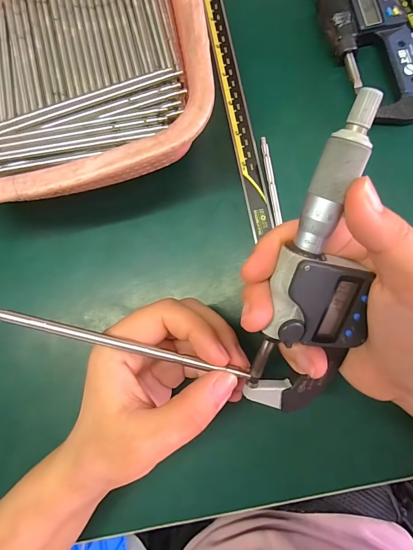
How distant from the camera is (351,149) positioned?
126mm

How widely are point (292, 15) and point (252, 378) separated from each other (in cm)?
28.3

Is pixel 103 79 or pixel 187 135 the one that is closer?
pixel 187 135

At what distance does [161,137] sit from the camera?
0.19 m

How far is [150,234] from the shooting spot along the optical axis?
262 mm

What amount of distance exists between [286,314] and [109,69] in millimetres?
233

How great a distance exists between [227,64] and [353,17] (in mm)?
98

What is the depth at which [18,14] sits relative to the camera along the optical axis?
0.28 m

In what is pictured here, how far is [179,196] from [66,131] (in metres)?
0.09

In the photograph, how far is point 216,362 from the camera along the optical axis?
17.1cm

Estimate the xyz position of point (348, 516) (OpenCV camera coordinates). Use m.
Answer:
(0.133, 0.223, 0.312)

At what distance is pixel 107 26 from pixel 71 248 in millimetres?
177

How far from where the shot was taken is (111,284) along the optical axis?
0.861ft

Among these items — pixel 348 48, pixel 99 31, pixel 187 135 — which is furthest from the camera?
pixel 99 31

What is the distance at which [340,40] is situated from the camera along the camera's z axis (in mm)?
235

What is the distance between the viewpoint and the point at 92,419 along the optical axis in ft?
0.58

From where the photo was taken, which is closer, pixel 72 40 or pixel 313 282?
pixel 313 282

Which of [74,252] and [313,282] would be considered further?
[74,252]

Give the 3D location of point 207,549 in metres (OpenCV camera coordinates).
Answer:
(0.002, 0.243, 0.310)

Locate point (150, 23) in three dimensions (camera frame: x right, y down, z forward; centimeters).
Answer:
(-4.2, -19.3, 25.3)

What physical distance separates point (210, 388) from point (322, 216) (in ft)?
0.32

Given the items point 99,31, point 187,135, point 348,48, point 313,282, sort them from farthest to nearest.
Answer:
point 99,31 → point 348,48 → point 187,135 → point 313,282

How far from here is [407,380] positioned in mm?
149
